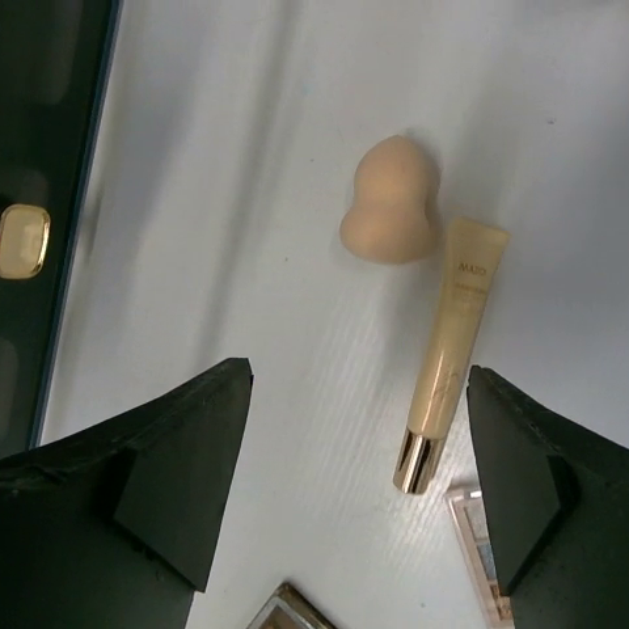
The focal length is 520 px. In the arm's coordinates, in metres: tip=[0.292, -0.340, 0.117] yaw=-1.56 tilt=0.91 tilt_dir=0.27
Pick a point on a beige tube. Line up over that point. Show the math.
Beige tube: at (450, 334)
Going straight down, the gripper lands at: (424, 353)
Error right in the image ≈ 0.012 m
Error up in the image ≈ 0.009 m
Image right, in the arm's axes = (cos(yaw), sin(yaw)) = (cos(-1.56), sin(-1.56)) = (0.011, -1.000)
Image up, in the arm's axes = (-sin(yaw), cos(yaw)) = (1.000, 0.011)
Move = error right · image right + error up · image up = 0.012 · (0.011, -1.000) + 0.009 · (1.000, 0.011) = (0.009, -0.012) m
Goal = tip + move = (0.292, -0.340) + (0.009, -0.012) = (0.301, -0.352) m
Distance to move = √(0.009² + (-0.012)²) = 0.015 m
Lined up already (within 0.02 m)? 0.015 < 0.02, so yes
